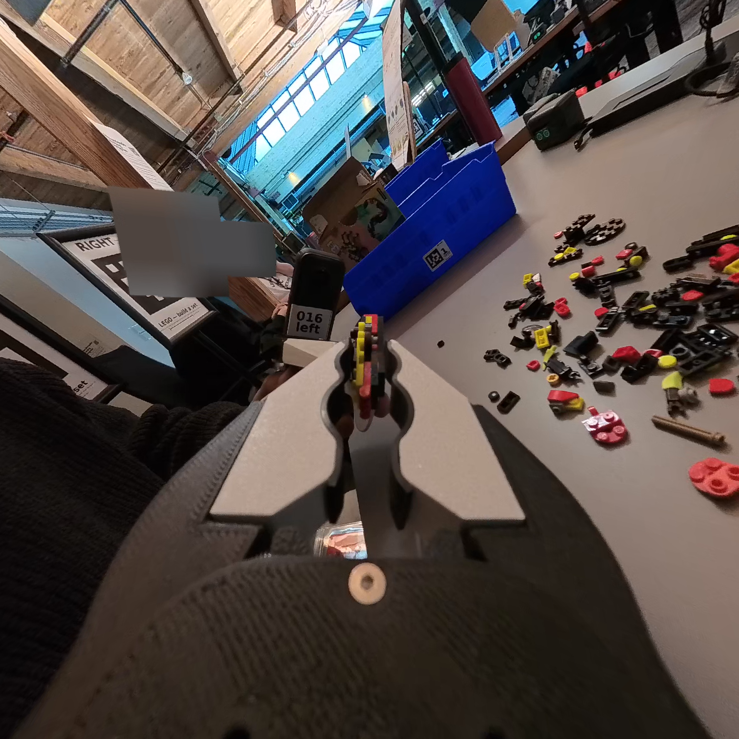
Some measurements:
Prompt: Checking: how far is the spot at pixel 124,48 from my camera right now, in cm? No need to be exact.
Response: I'd say 324 cm.

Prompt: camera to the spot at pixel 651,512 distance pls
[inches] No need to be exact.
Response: That's 5 in.

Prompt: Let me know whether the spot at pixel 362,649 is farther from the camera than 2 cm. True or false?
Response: true

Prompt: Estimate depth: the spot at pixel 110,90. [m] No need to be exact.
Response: Roughly 3.13 m from the viewpoint.

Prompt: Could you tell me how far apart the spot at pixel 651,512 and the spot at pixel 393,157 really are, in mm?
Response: Roughly 1475 mm in a straight line.

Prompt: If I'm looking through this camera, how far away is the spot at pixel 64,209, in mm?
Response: The camera is 3844 mm from the spot at pixel 64,209.

